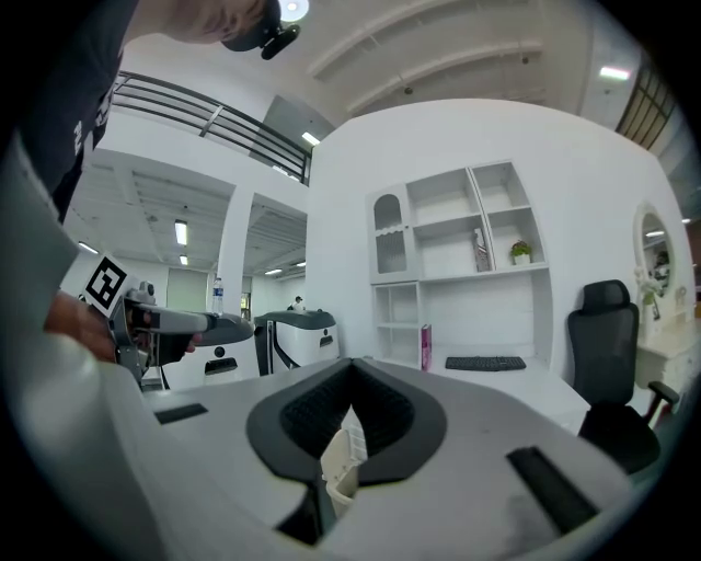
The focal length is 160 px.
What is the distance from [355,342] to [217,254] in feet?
16.657

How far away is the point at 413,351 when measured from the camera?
1139 millimetres

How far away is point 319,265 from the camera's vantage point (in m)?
1.981

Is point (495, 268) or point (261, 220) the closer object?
point (495, 268)

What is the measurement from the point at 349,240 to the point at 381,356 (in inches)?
45.39

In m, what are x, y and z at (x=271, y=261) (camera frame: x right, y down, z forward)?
(-2.833, -0.531, 5.567)

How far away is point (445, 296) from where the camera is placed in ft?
3.539

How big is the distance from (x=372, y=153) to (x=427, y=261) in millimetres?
1427

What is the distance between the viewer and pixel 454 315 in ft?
3.358

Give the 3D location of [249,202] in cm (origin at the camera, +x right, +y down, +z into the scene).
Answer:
(-120.0, -88.1, 168.9)

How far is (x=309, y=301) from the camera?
2028 millimetres

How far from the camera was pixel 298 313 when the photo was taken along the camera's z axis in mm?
1279

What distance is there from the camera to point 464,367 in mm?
763

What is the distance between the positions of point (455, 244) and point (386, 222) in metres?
0.518

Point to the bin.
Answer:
[341, 466]

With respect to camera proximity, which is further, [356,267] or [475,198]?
[356,267]

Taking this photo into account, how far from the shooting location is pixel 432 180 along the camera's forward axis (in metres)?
0.969

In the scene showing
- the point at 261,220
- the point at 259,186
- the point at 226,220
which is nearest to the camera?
the point at 226,220
